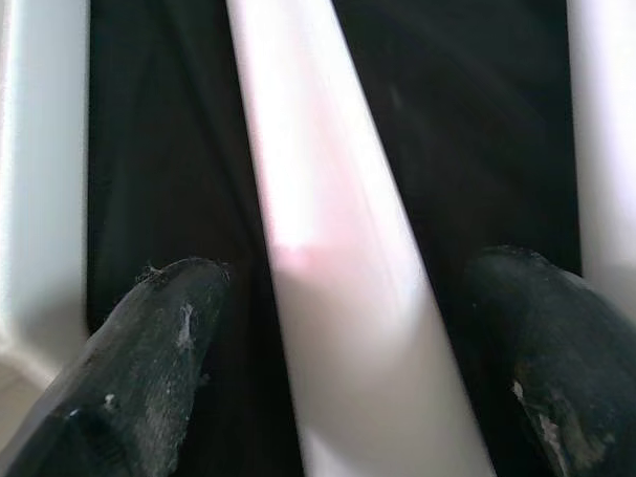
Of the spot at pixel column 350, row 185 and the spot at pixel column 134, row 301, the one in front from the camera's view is the spot at pixel column 134, row 301.
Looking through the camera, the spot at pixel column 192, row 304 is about 8 centimeters away.
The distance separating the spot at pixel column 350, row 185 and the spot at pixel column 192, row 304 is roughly 5 centimeters.
